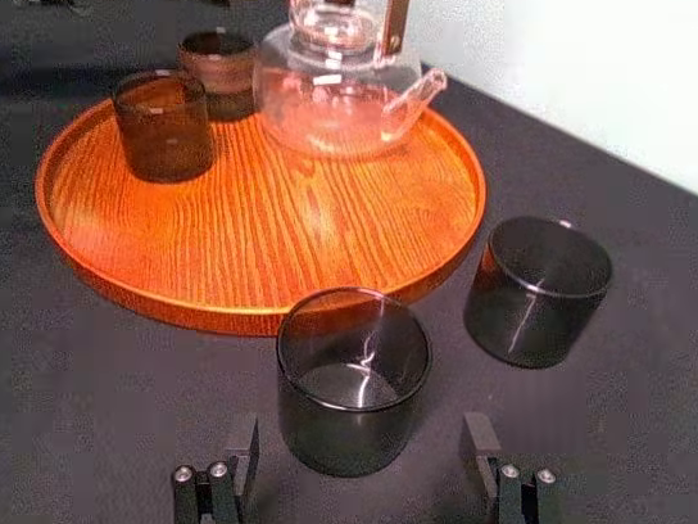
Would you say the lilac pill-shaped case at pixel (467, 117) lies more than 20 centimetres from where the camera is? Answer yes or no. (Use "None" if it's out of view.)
None

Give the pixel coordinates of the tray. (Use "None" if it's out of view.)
(262, 230)

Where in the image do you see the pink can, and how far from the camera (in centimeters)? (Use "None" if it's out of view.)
None

